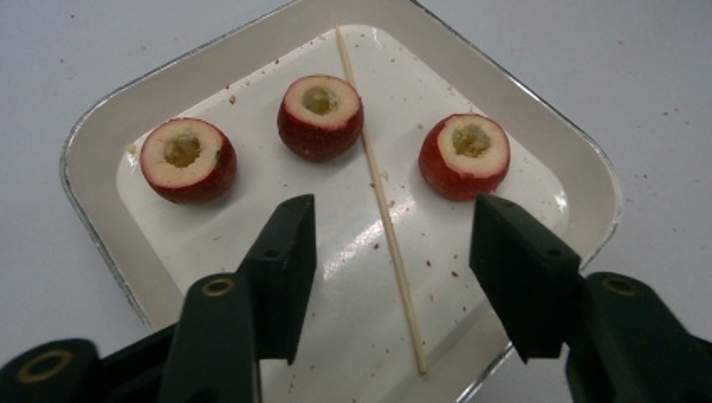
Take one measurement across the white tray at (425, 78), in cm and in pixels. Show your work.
Physical span ≈ 15.2 cm
Edges: (178, 61), (504, 351)
Apparent span = √((504 - 178)² + (351 - 61)²) = 436 px
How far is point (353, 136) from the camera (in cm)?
13.1
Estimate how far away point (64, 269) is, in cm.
12.2
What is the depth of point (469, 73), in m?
0.151
